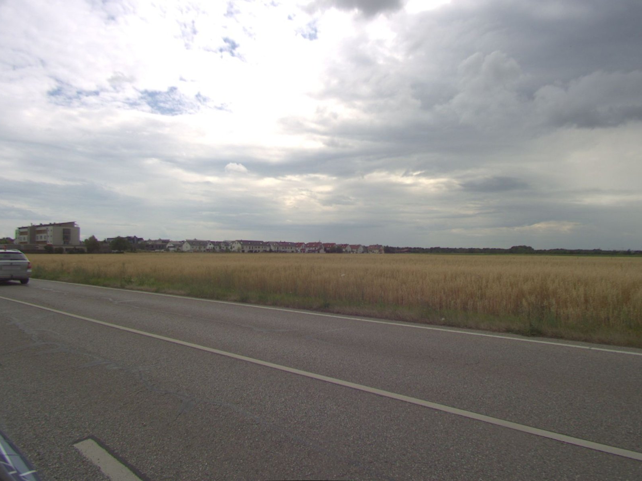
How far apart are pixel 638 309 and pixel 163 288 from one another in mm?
13794

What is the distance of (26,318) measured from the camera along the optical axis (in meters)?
8.50

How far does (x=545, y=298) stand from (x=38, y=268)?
1814cm

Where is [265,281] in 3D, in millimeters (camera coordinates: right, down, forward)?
(-1820, 1304, 13073)

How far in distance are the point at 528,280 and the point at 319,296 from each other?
540cm

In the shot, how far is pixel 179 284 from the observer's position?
1534 centimetres

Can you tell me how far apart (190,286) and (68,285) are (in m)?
8.29

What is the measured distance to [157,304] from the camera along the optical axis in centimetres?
1109

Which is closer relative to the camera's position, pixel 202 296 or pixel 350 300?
pixel 350 300

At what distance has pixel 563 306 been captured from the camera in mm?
8210

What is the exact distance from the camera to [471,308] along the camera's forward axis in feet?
30.7

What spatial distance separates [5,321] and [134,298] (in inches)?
174

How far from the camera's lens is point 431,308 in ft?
31.3

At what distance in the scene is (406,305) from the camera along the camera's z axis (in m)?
10.0

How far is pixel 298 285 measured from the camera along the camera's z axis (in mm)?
11485

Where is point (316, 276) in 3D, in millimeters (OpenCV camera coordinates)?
(-152, 1109, 12820)

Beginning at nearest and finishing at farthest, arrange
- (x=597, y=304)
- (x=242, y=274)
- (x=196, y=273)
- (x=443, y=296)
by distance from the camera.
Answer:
(x=597, y=304), (x=443, y=296), (x=242, y=274), (x=196, y=273)

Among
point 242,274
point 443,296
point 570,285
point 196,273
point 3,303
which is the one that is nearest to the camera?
point 570,285

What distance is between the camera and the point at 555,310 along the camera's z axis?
7.74 m

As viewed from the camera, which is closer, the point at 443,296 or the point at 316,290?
the point at 443,296

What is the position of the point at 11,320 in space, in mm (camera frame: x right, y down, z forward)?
(-6379, 1608, 8120)

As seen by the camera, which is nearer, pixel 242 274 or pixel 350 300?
pixel 350 300

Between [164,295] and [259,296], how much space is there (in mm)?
4138
